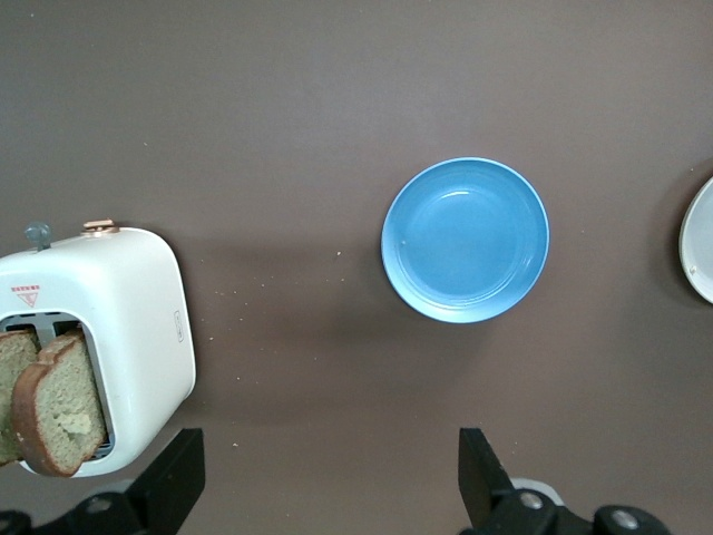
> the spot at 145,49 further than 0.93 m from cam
No
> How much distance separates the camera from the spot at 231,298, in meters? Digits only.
0.543
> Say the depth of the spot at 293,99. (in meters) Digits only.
0.490
